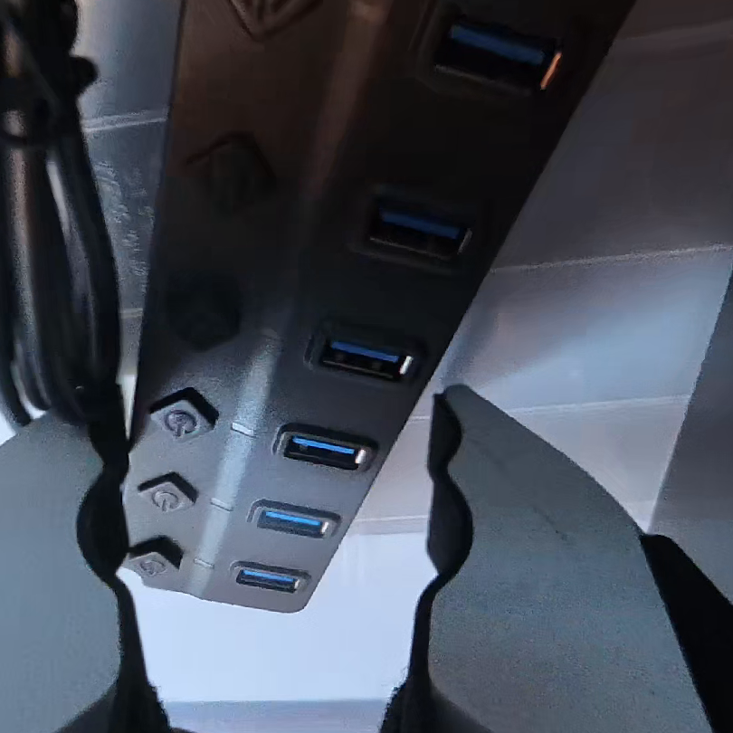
1. depth of point (623,522)
9.6 cm
2. what depth is point (623,472) at
16.3 cm
3. What is the distance between the camera and point (566,56)?
8.4 cm
4. point (604,687) or point (128,266) nearer to camera
Point (604,687)
5. Depth to point (355,28), please.
8.1 cm
6. What distance separates point (292,315) from the camera?
10.6 cm
